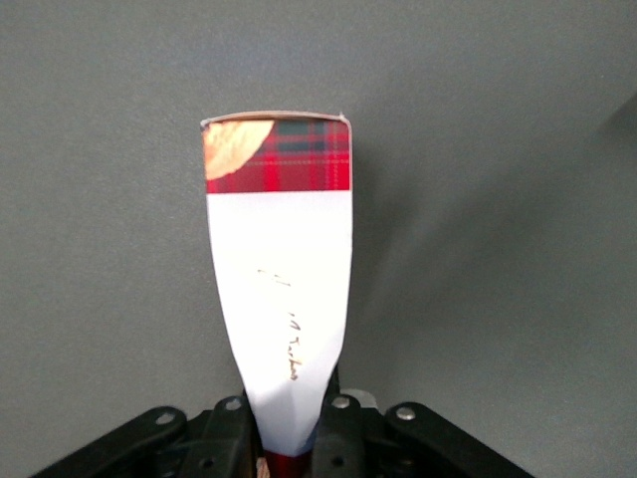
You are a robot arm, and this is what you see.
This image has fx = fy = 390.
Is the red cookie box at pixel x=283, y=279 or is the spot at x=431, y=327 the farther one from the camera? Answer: The spot at x=431, y=327 is the farther one.
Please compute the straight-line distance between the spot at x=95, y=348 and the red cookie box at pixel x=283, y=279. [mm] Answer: I get 143 mm.
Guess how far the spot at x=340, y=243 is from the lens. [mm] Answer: Somewhere near 112 mm.
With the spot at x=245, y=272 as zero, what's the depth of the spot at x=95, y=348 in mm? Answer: 86 mm farther.
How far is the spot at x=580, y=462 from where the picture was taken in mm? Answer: It's 209 mm away.
